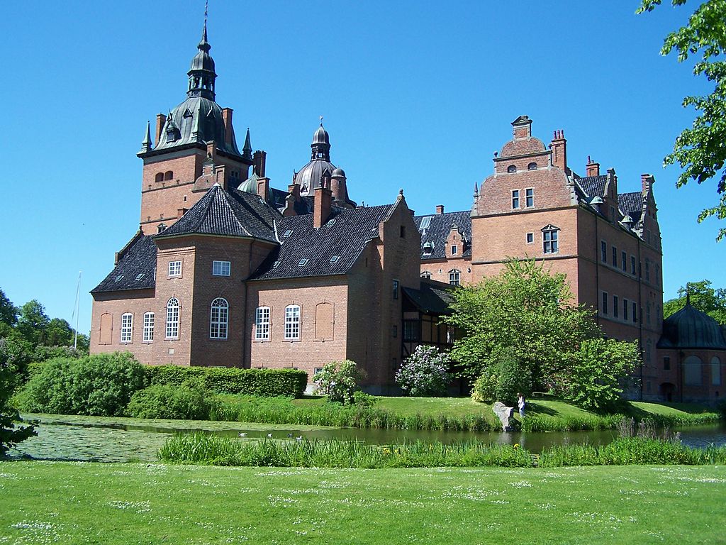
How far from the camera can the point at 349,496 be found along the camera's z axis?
448 inches

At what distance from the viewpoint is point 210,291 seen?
147 feet

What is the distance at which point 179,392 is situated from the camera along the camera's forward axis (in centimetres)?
3247

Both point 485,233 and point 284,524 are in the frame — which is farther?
point 485,233

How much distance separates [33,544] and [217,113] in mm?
67423

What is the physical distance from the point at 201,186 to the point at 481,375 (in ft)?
124

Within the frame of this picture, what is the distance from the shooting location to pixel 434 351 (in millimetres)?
41406

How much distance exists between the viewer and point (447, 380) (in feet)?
135

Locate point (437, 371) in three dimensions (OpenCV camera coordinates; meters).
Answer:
(4.06, 5.36, 40.69)

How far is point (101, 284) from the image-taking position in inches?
2046

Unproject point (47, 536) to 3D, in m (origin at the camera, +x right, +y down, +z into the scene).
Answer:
(-3.75, 3.12, 8.90)

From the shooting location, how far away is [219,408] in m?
33.0

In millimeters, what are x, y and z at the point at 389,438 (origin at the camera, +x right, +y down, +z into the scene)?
(894, 5588, 25219)

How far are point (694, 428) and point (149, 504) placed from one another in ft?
111

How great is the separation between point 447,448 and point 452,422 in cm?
1314

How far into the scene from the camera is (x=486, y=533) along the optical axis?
940 centimetres

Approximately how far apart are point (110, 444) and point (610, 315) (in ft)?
124

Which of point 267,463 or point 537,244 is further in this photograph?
point 537,244

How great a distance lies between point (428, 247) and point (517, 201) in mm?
17185

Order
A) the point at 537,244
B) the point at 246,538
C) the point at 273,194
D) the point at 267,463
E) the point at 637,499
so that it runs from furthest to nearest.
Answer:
the point at 273,194
the point at 537,244
the point at 267,463
the point at 637,499
the point at 246,538

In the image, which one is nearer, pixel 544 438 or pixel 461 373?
pixel 544 438

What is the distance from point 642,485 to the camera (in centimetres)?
1307

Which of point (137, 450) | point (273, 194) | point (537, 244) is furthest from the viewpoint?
point (273, 194)
